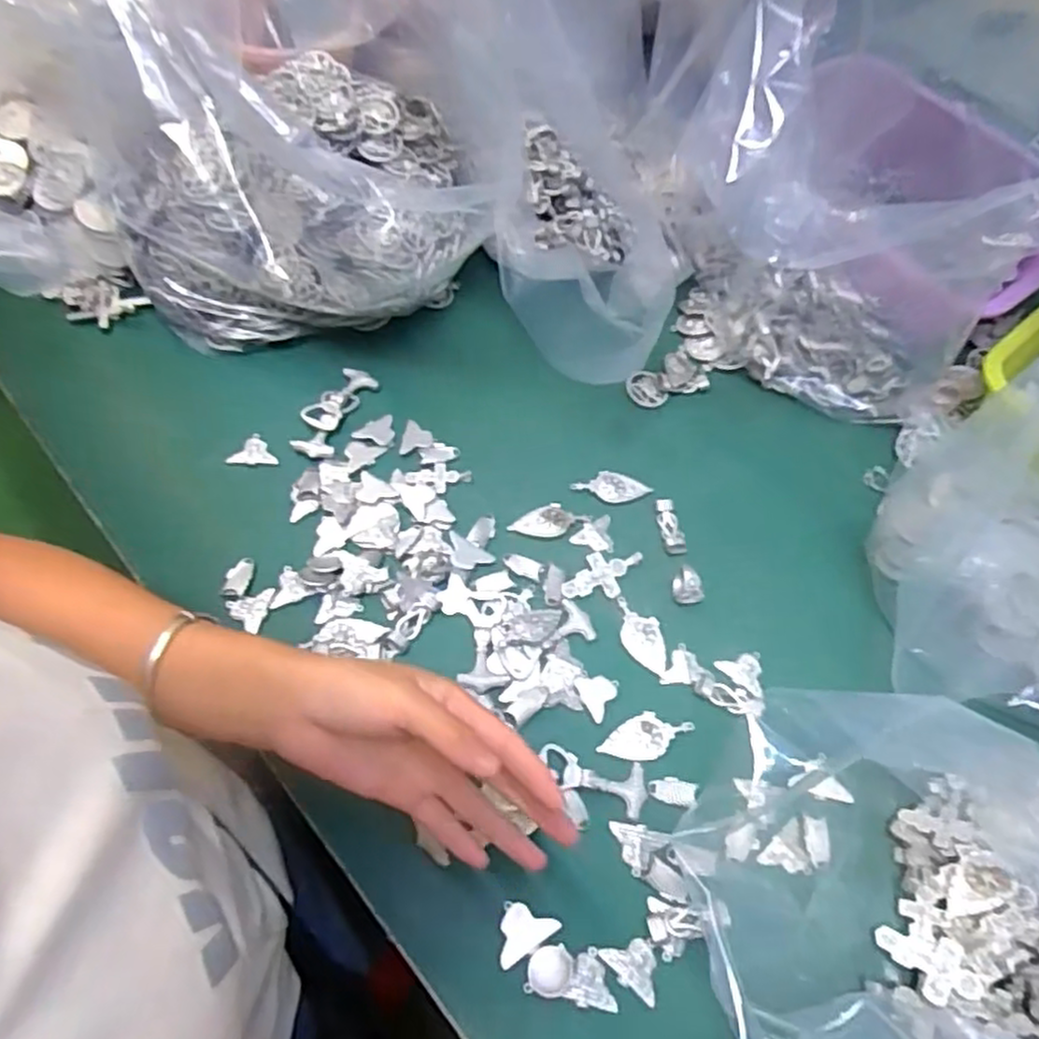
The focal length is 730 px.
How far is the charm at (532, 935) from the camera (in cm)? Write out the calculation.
Edges: (509, 902), (509, 970)
Actual size ~ 3.7 cm
Size in pixels = 970 - 902 = 68 px
Depth = focal length * actual size / size in pixels = 730 * 3.7 / 68 = 39.7 cm
